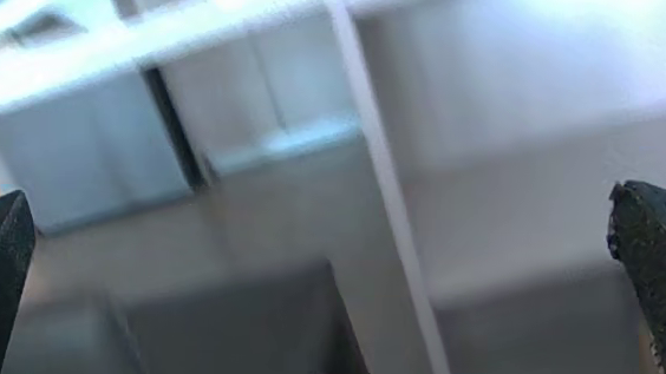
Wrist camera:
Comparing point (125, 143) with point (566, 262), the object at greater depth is point (125, 143).
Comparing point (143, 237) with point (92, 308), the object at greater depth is point (143, 237).
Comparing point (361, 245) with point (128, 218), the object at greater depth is point (128, 218).
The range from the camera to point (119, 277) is 2.1 meters.
